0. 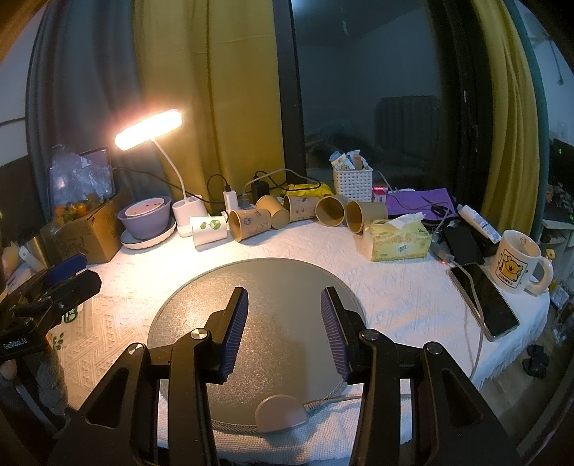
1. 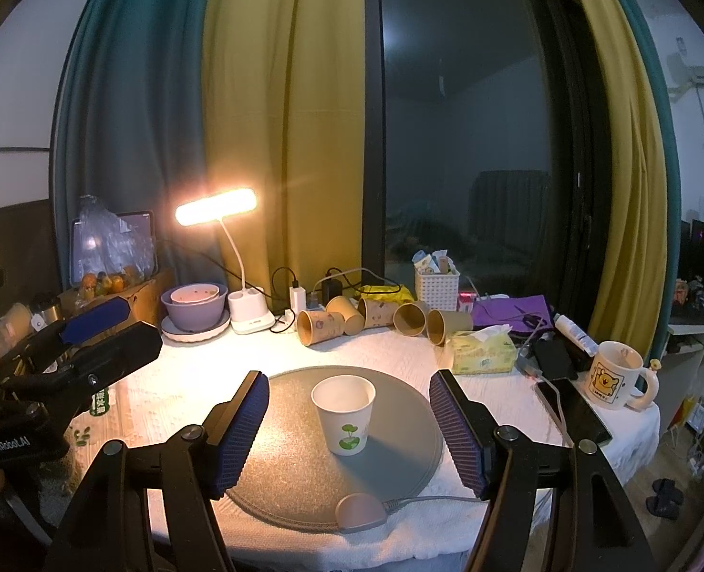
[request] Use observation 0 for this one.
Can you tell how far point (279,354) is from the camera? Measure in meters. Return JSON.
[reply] {"estimate_m": 0.238}
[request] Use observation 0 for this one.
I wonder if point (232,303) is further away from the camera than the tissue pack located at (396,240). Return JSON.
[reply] {"estimate": false}
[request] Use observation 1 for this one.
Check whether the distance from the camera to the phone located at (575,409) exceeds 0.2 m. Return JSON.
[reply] {"estimate": true}
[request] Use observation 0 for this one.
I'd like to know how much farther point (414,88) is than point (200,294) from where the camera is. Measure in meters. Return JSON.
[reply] {"estimate_m": 0.293}
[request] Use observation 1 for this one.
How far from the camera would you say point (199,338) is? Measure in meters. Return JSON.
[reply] {"estimate_m": 0.569}
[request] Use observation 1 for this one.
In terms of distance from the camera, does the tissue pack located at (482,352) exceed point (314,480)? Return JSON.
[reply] {"estimate": true}
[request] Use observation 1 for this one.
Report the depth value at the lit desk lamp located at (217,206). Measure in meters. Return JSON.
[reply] {"estimate_m": 0.485}
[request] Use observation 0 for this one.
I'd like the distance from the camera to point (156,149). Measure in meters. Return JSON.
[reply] {"estimate_m": 0.490}
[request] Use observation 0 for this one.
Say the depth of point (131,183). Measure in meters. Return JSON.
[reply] {"estimate_m": 0.572}
